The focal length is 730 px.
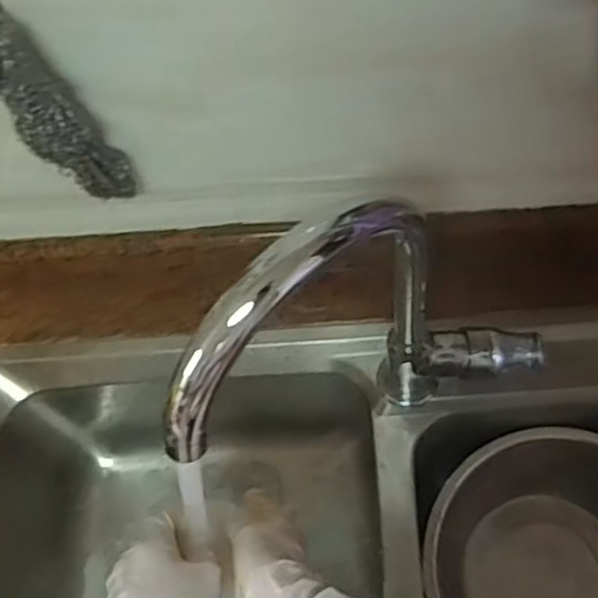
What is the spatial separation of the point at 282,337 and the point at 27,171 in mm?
275

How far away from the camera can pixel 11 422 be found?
28.87 inches

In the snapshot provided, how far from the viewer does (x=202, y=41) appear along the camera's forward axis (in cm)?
51.2

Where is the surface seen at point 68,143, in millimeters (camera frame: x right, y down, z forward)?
(-154, -104, 521)

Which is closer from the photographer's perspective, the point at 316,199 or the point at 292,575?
the point at 292,575

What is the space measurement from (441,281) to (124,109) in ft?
1.012

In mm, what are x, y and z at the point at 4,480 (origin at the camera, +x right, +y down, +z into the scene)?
(-277, 174, 718)

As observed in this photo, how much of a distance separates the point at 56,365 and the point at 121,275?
107 mm

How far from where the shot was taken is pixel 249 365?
2.360ft

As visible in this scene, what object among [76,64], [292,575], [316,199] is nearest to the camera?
[292,575]

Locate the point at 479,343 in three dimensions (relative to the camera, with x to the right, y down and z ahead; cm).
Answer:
(15.3, 3.8, 60.1)

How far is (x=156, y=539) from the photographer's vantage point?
0.507m

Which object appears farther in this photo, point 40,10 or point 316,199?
point 316,199

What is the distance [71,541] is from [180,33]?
21.44 inches

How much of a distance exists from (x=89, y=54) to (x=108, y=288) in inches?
10.19

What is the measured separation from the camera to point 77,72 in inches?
20.47

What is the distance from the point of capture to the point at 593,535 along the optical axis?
736mm

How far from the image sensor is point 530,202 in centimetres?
64.4

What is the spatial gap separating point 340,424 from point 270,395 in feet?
0.306

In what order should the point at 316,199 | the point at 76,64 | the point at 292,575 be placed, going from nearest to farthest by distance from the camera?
the point at 292,575, the point at 76,64, the point at 316,199

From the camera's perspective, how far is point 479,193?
2.132ft

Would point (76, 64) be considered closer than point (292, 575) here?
No

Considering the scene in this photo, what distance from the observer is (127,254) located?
27.39 inches
